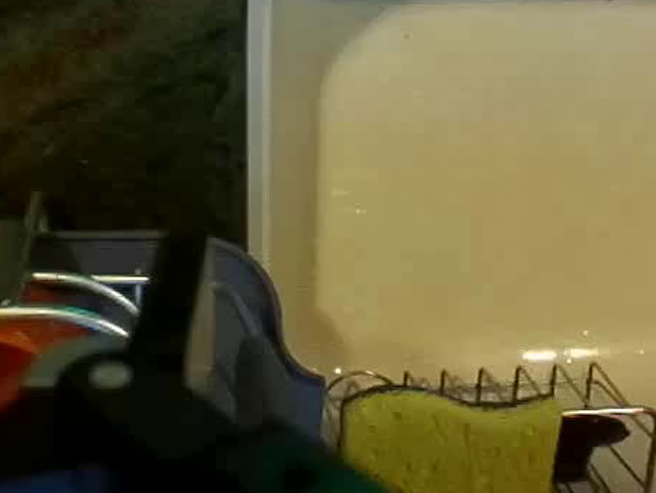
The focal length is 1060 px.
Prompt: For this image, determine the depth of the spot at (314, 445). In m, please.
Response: Roughly 0.098m

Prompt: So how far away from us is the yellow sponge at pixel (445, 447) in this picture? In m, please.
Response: Roughly 0.586m

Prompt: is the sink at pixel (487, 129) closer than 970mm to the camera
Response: Yes

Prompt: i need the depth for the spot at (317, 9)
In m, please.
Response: Roughly 0.600m

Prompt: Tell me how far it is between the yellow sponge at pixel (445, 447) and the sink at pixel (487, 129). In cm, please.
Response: Roughly 20.7cm

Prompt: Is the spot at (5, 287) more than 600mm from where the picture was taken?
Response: No

